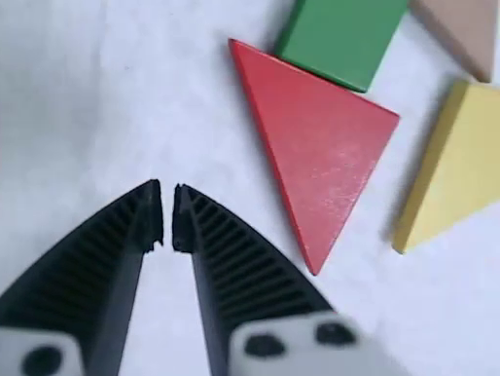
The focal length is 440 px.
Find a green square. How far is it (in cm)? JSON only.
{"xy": [342, 20], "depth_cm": 15.1}
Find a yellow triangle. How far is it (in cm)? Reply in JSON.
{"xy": [456, 167], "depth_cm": 16.6}
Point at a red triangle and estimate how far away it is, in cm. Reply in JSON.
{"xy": [316, 142], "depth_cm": 15.8}
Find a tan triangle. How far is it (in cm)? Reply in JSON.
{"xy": [462, 26], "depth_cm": 15.6}
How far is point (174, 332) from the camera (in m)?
0.176
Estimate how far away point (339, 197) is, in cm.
16.2
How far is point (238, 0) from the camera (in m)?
0.158
